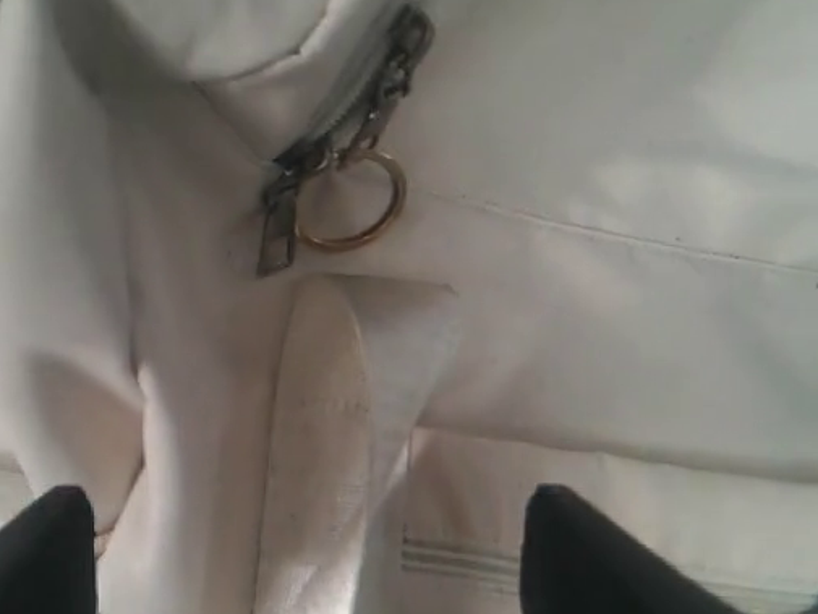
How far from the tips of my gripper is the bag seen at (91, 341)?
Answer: About 5.8 cm.
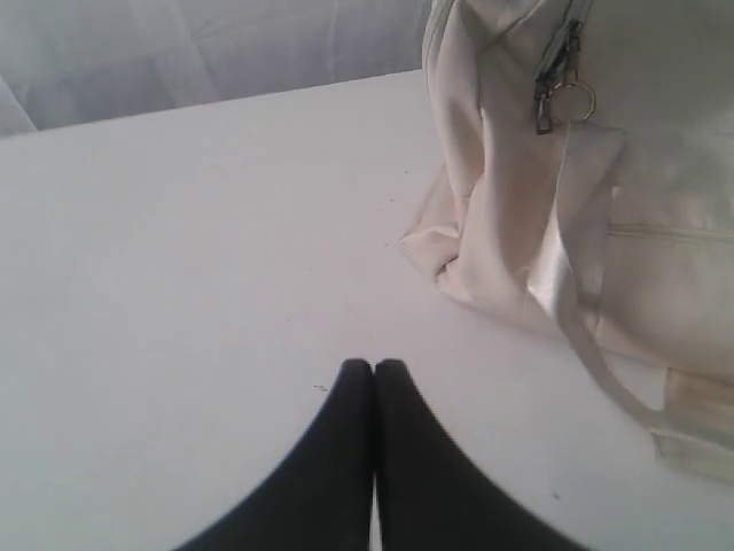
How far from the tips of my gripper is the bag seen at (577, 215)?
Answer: About 21.0 cm.
